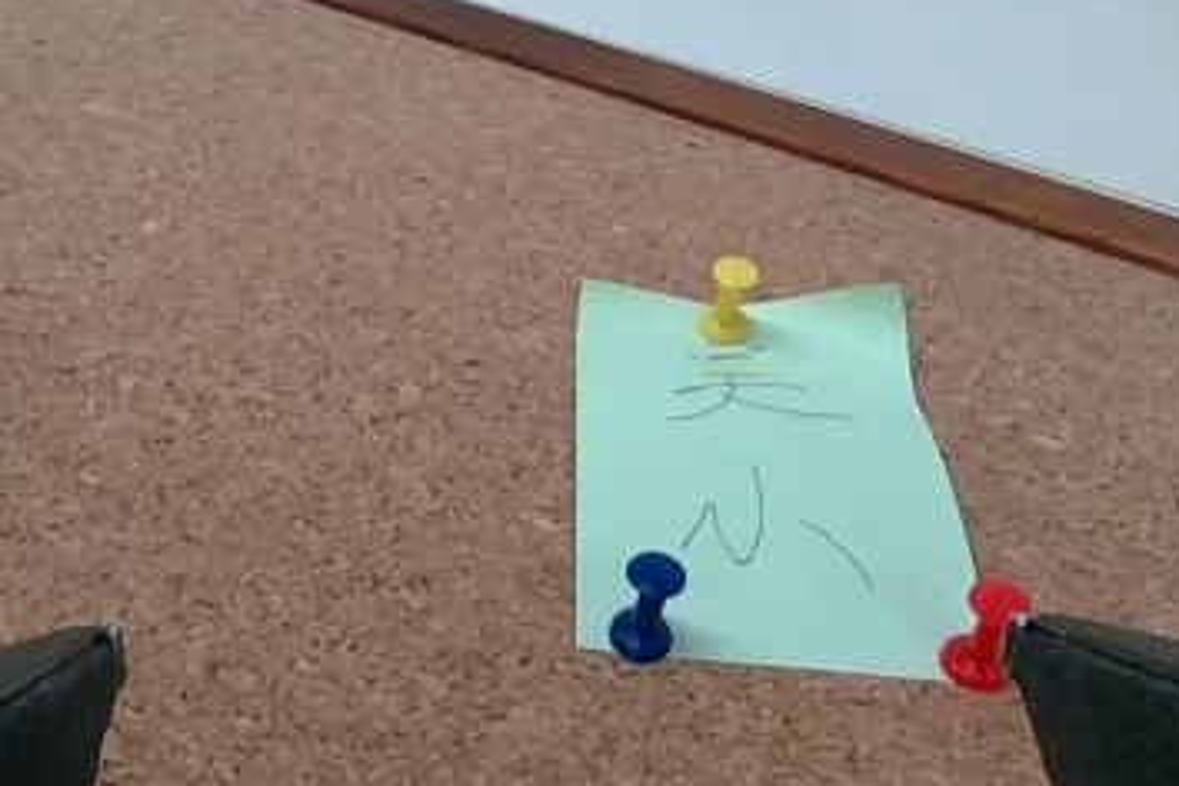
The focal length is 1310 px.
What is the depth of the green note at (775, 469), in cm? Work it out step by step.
Actual size ≈ 5.2 cm
Opposite edges: (574, 469), (947, 469)
Size in pixels = 947 − 574 = 373 px
Depth = focal length × actual size ÷ size in pixels = 1310 × 5.2 ÷ 373 = 18.3 cm
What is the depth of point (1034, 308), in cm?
21.4
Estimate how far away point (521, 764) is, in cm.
14.3
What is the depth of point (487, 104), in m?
0.258
